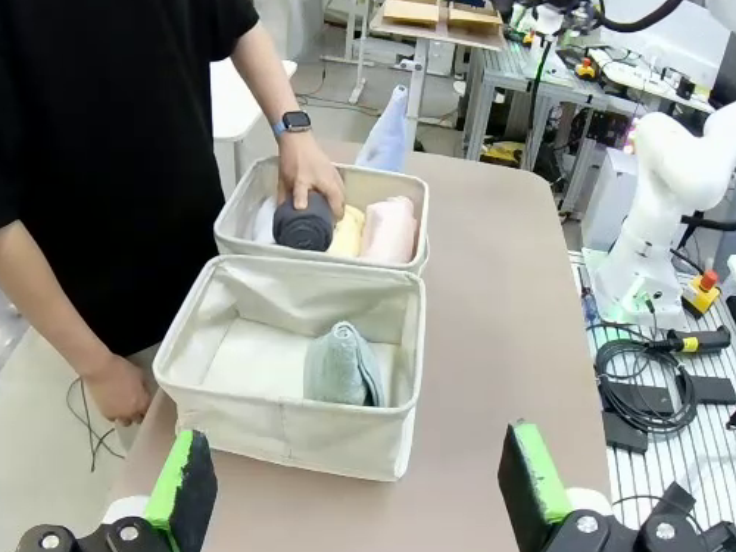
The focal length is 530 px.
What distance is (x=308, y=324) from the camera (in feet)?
2.332

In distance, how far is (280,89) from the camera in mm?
787

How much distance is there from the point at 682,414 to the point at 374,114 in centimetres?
306.3

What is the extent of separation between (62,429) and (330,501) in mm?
1352

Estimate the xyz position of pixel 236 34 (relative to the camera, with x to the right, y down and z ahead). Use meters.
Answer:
(-0.202, -0.380, 0.758)

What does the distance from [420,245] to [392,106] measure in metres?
0.388

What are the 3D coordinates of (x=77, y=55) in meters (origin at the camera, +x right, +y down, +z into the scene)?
(-0.307, -0.240, 0.477)

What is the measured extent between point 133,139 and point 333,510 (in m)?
0.491

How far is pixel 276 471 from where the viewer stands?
57.9 cm

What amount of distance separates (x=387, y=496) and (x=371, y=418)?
13.2 cm

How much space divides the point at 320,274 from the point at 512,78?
6.031 ft

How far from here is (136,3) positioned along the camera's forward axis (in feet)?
1.676

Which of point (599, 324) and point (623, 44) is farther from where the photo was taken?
point (623, 44)

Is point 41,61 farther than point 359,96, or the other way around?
point 359,96

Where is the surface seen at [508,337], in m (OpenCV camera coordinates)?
(0.211, 0.091, 0.777)

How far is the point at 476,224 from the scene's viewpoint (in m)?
0.993

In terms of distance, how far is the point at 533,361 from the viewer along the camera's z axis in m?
0.747

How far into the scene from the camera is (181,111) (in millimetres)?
632

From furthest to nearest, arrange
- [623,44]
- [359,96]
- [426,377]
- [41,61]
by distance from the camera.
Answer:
1. [359,96]
2. [623,44]
3. [426,377]
4. [41,61]

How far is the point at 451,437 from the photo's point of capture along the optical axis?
2.092ft

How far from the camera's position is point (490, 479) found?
0.597 m

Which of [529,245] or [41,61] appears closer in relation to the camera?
[41,61]

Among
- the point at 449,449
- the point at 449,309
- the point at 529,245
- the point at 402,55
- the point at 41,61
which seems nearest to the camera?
the point at 41,61
